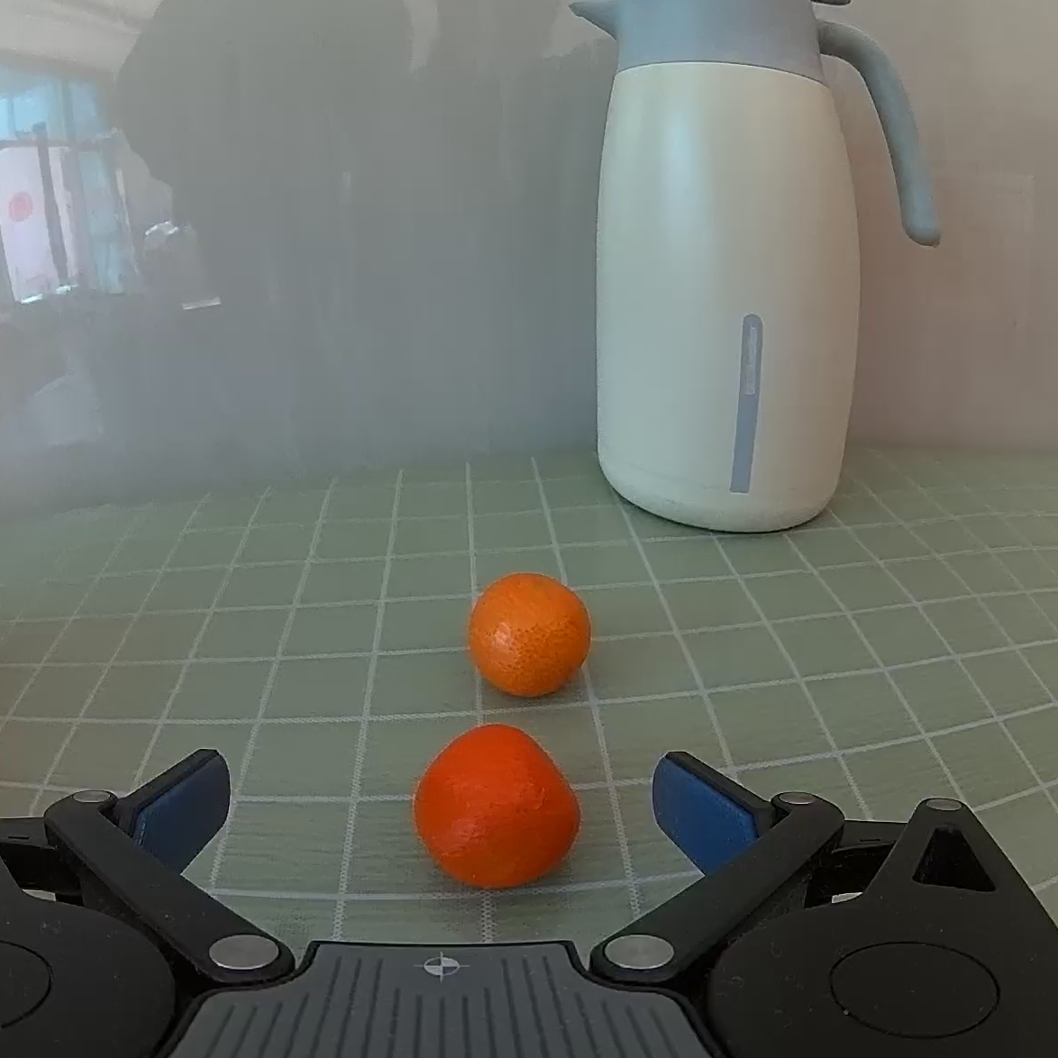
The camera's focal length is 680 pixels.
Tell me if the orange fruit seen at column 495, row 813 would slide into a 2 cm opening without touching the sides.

no

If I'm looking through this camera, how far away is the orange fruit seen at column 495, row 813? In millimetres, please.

144 mm

